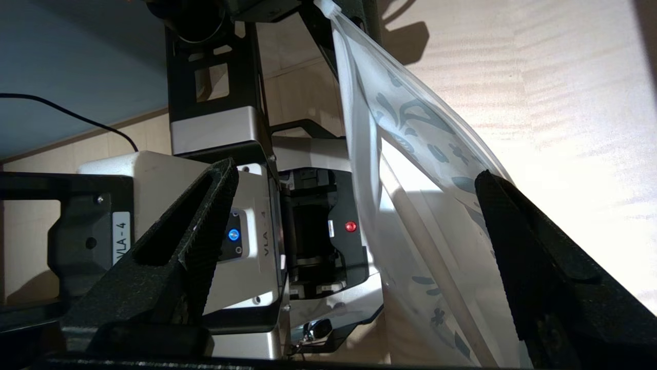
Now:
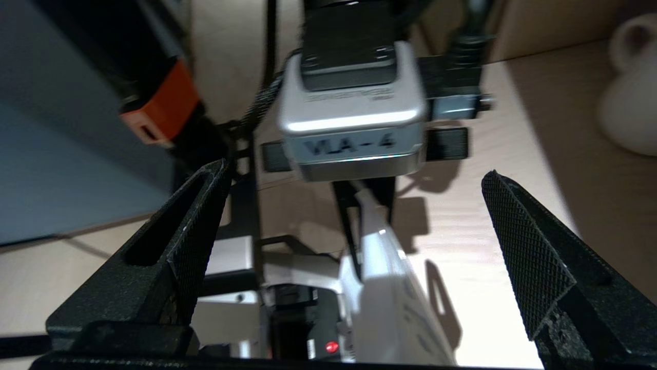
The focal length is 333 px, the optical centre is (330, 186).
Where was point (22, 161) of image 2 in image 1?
[22, 48]
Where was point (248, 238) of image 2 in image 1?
[250, 109]
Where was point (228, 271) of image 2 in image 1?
[230, 143]
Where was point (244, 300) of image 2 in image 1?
[250, 171]
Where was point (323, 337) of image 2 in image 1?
[342, 216]
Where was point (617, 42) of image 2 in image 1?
out of view
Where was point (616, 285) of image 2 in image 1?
on the gripper
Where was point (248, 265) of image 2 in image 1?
[252, 137]
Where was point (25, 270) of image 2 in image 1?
[69, 166]
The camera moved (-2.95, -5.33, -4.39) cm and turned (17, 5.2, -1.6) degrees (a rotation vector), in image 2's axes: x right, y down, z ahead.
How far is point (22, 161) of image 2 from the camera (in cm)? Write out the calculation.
Match in image 1: (22, 48)
Lens distortion: small
With the camera's turn undone = (22, 48) rotated by (-17, -5.2, 1.6) degrees = (-7, 138)
Disparity in x = -7 − 22 = -29 px
Pixels from centre = -7 − 330 = -337 px
Depth = (focal length × move right − pixels from centre × move ahead) ÷ disparity = (333 × (-2.95) − (-337) × (-4.39)) ÷ (-29) = (-982.35 − 1479.43) ÷ (-29) = -2461.78 ÷ (-29) = 84.9 cm
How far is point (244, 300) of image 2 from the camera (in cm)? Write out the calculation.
Match in image 1: (250, 171)
Lens distortion: small
With the camera's turn undone = (250, 171) rotated by (-17, -5.2, 1.6) degrees = (213, 270)
Disparity in x = 213 − 244 = -31 px
Pixels from centre = 213 − 330 = -117 px
Depth = (focal length × move right − pixels from centre × move ahead) ÷ disparity = (333 × (-2.95) − (-117) × (-4.39)) ÷ (-31) = (-982.35 − 513.63) ÷ (-31) = -1495.98 ÷ (-31) = 48.3 cm
